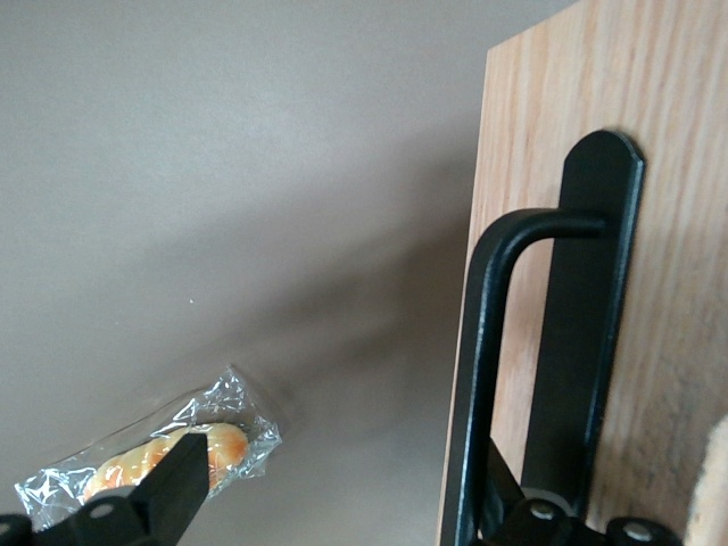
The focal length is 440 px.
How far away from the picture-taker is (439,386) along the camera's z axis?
0.405 m

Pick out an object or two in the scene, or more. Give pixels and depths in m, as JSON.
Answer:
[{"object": "handle bar", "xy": [482, 341], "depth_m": 0.107}]

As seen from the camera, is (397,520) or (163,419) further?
(397,520)

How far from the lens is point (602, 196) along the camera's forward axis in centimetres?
11.2

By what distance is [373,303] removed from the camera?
375mm

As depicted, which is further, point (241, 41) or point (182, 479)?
point (241, 41)

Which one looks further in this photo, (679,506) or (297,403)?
(297,403)

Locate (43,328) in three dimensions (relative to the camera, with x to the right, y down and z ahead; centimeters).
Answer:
(-24.7, 3.7, 33.5)

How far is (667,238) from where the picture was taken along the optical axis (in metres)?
0.098

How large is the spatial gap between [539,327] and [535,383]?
1.8 cm

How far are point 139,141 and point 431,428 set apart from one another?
34.3 cm

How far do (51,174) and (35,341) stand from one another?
0.421ft

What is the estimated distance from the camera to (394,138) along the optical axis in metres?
0.346

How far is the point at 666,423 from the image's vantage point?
99 millimetres

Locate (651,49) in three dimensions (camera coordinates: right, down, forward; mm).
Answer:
(66, -53, 102)

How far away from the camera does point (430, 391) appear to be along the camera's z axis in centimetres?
40.5

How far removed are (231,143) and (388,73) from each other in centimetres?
13.0

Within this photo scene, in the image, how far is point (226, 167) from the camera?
0.330 m
